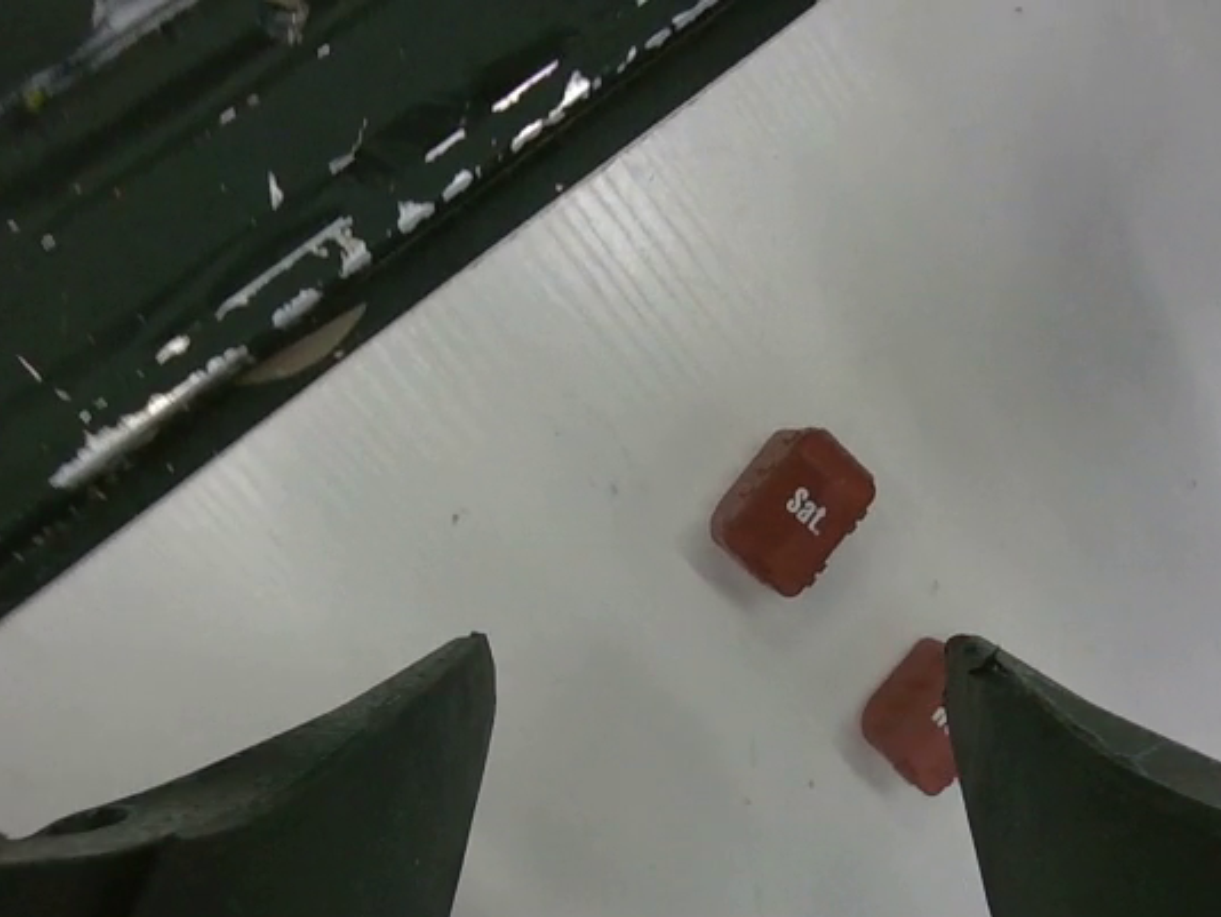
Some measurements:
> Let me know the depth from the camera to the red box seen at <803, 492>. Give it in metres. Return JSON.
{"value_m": 0.225}
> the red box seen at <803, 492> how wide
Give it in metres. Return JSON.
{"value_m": 0.031}
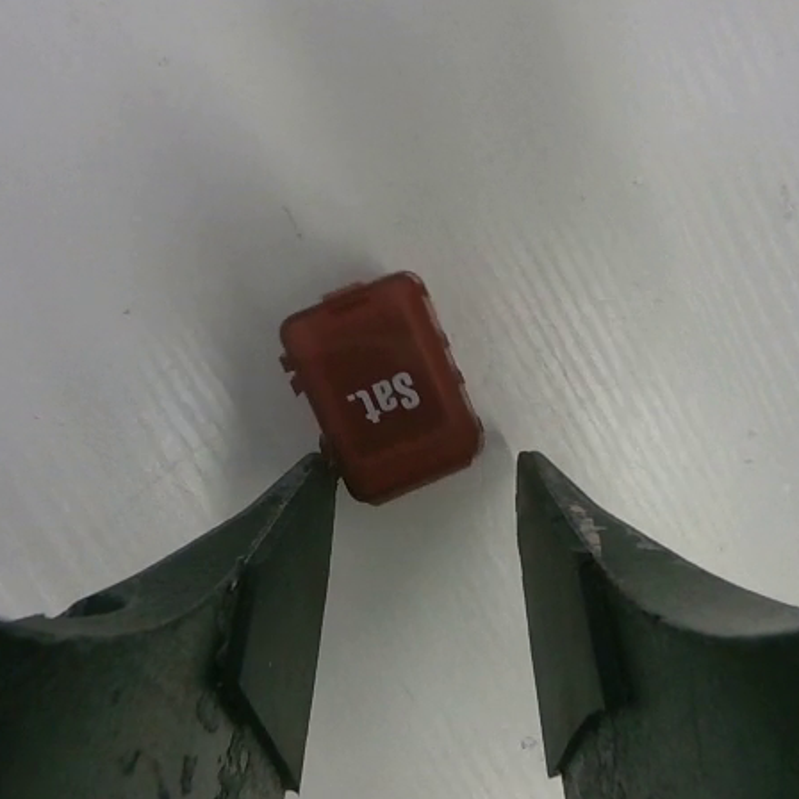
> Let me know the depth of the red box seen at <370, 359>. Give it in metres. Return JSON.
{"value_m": 0.128}
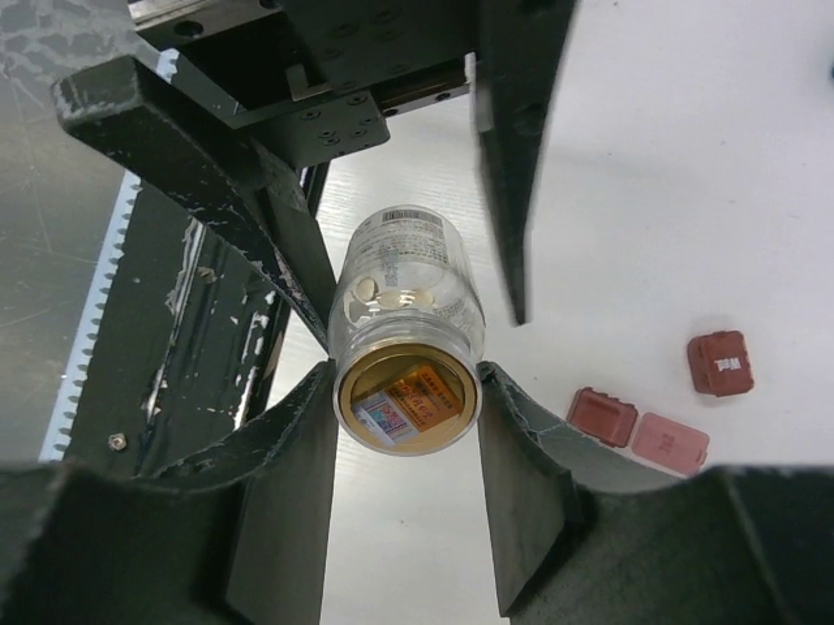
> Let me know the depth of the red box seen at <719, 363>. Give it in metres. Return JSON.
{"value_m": 0.316}
